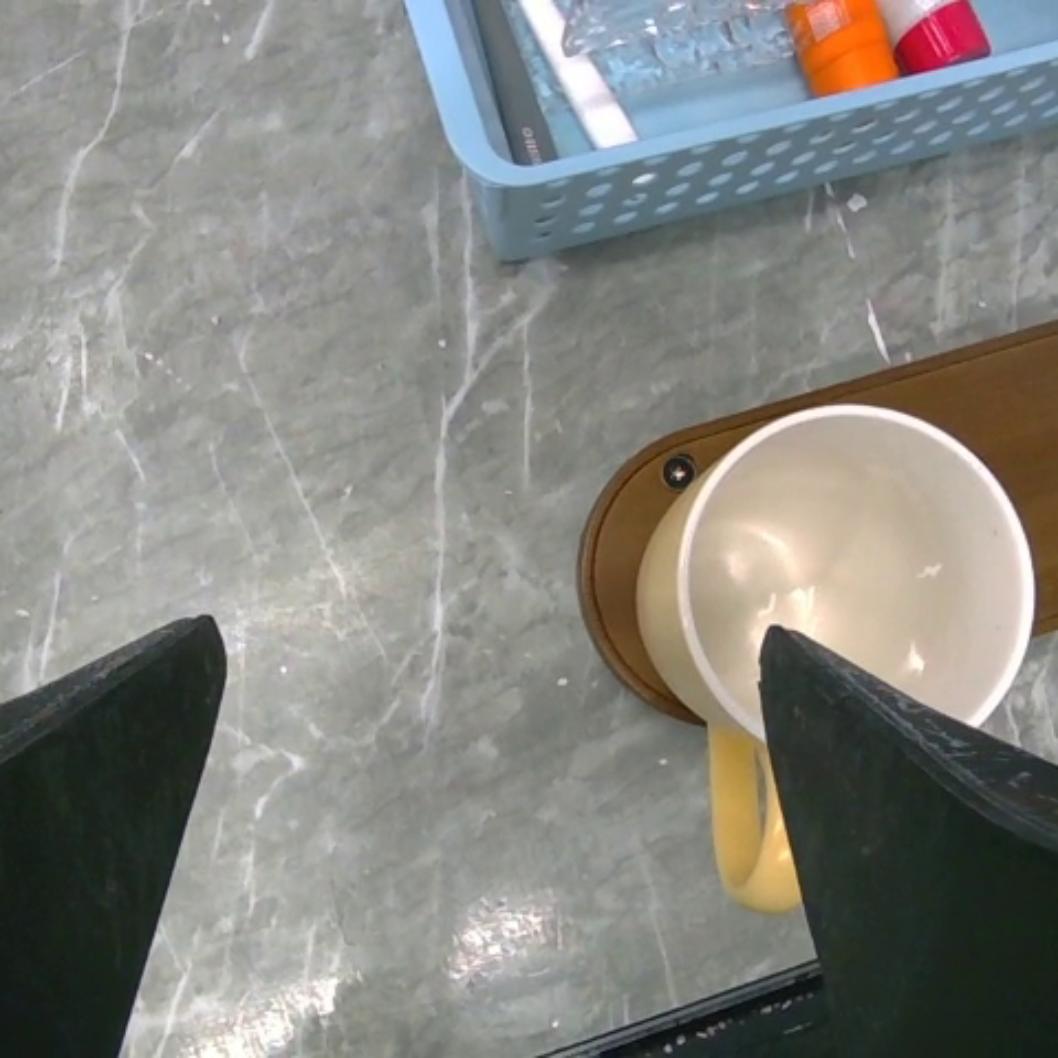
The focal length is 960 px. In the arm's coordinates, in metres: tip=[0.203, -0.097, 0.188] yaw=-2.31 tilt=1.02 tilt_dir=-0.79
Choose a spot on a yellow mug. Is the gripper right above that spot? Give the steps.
Yellow mug: at (843, 538)
Where the gripper would land: (457, 655)
Error right in the image ≈ 0.111 m
Error up in the image ≈ 0.035 m
Image right, in the arm's axes = (cos(yaw), sin(yaw)) = (cos(-2.31), sin(-2.31)) = (-0.674, -0.739)
Image up, in the arm's axes = (-sin(yaw), cos(yaw)) = (0.739, -0.674)
Move = error right × image right + error up × image up = 0.111 × (-0.674, -0.739) + 0.035 × (0.739, -0.674) = (-0.049, -0.106) m
New position = tip + move = (0.203, -0.097) + (-0.049, -0.106) = (0.154, -0.203) m
Length of the move = √((-0.049)² + (-0.106)²) = 0.117 m
Lined up (within 0.02 m)? 0.117 ≥ 0.02, so no
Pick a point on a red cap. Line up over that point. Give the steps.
Red cap: at (935, 42)
Where the gripper would land: (457, 655)
Error right in the image ≈ 0.161 m
Error up in the image ≈ 0.216 m
Image right, in the arm's axes = (cos(yaw), sin(yaw)) = (cos(-2.31), sin(-2.31)) = (-0.674, -0.739)
Image up, in the arm's axes = (-sin(yaw), cos(yaw)) = (0.739, -0.674)
Move = error right × image right + error up × image up = 0.161 × (-0.674, -0.739) + 0.216 × (0.739, -0.674) = (0.051, -0.265) m
New position = tip + move = (0.203, -0.097) + (0.051, -0.265) = (0.254, -0.362) m
Length of the move = √(0.051² + (-0.265)²) = 0.270 m
Lined up before moving (within 0.02 m)? 0.270 ≥ 0.02, so no
